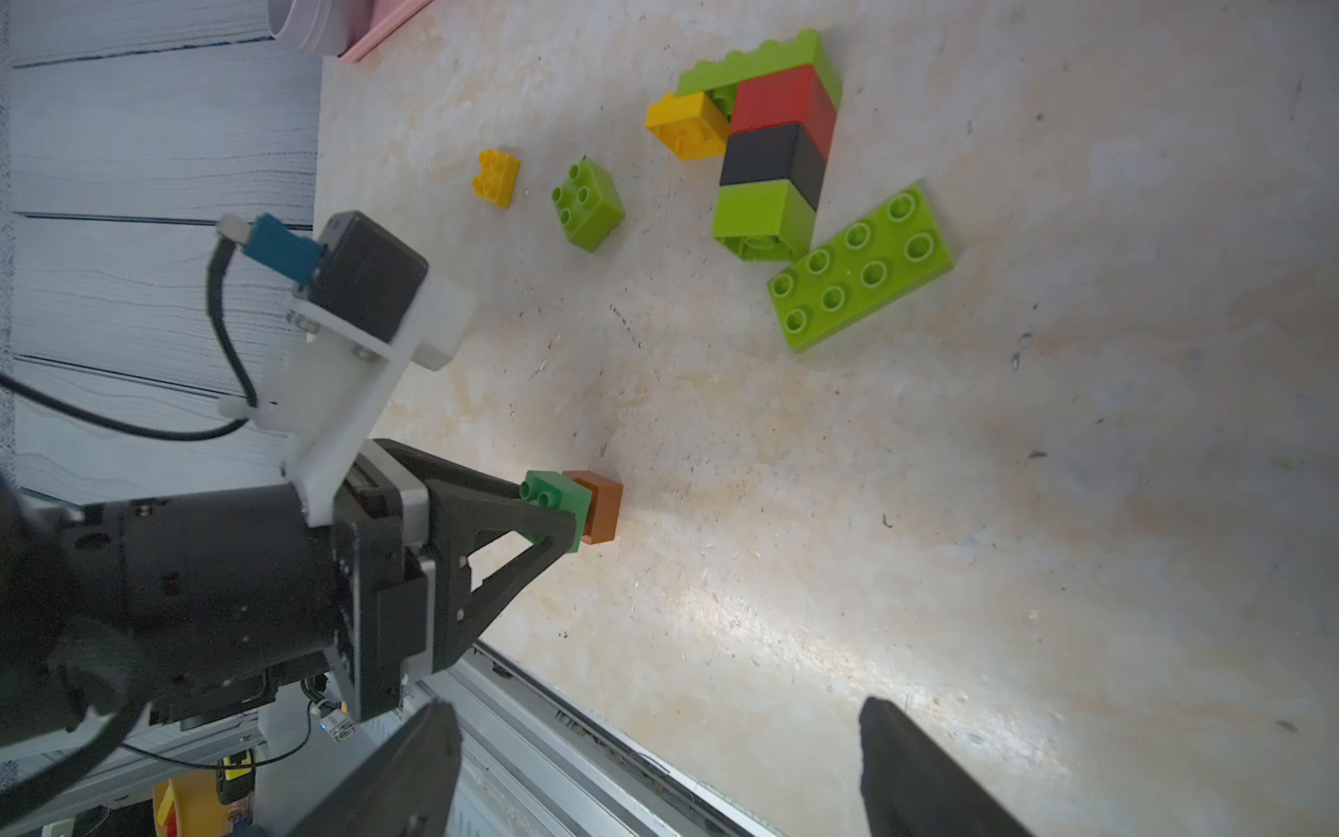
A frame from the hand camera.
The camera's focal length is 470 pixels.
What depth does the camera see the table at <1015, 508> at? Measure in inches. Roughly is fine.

roughly 6 inches

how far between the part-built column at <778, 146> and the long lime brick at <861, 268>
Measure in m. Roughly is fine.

roughly 0.05 meters

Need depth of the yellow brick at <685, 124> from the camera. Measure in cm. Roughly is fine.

roughly 21 centimeters

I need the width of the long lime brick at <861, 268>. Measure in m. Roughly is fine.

roughly 0.03 meters

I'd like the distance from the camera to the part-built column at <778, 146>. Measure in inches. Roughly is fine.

roughly 7 inches

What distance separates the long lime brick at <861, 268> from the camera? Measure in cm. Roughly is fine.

roughly 18 centimeters

